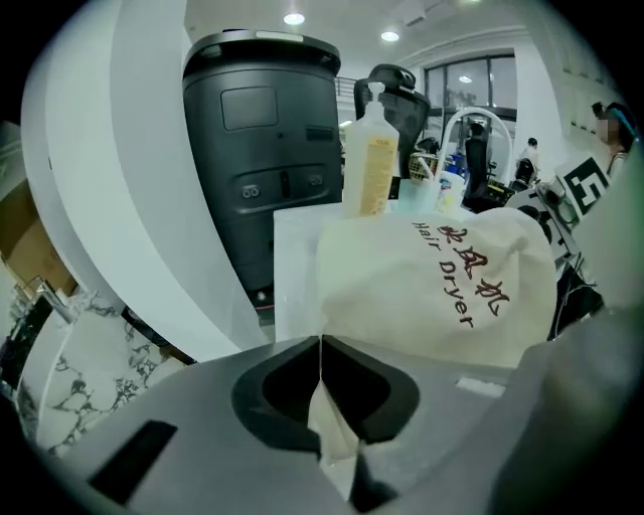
- What is the direct line distance between the point at (x=395, y=144) and the point at (x=190, y=237)? Answer in centimetres.
- approximately 47.1 centimeters
- The point at (x=190, y=237) vs the point at (x=261, y=132): is the first one nearer the camera?
- yep
- Please tell me the depth of the point at (x=395, y=144) as seen from the camera. Answer in centimetres.
- approximately 24.6 centimeters
